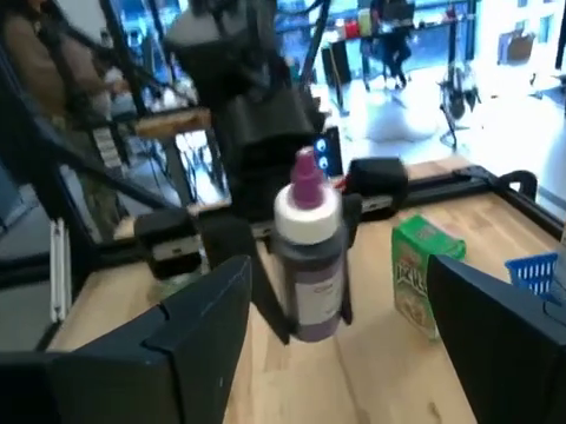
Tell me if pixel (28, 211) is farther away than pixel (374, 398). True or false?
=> True
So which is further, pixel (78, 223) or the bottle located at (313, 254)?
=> Pixel (78, 223)
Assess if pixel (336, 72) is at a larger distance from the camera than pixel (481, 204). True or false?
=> True
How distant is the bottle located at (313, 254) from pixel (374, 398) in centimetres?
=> 27.7 centimetres
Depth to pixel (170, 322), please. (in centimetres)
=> 7.0 centimetres
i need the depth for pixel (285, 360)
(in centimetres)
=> 43.6 centimetres
